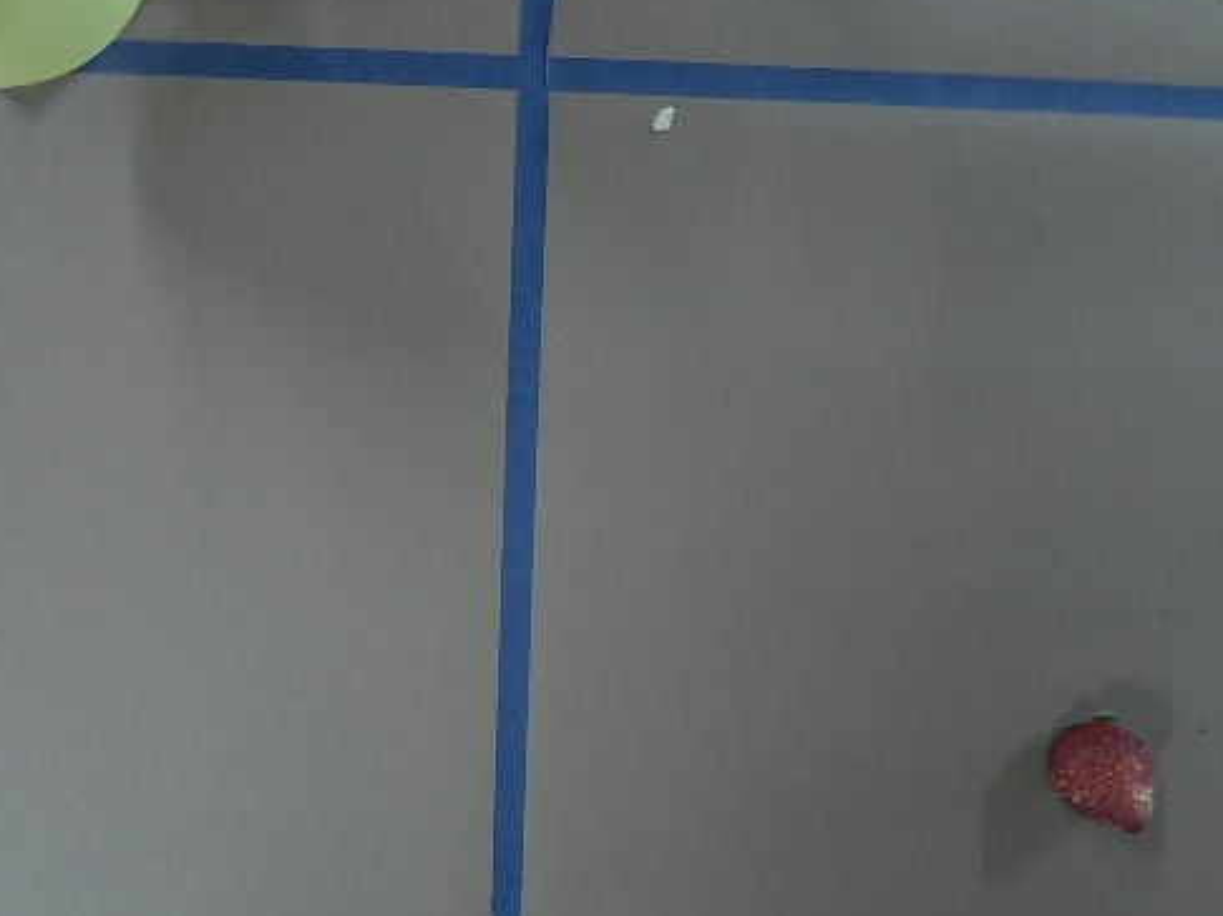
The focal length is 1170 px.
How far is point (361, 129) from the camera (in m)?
0.35
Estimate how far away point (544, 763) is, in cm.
37.3
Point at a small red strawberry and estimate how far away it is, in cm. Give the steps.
Position in the image: (1103, 768)
Edge pixels: (1102, 715), (1102, 819)
Size in pixels = 819 - 715 = 104 px
Real size ≈ 3.1 cm
Depth = focal length · real size / size in pixels = 1170 · 3.1 / 104 = 34.9 cm
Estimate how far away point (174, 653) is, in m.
0.36
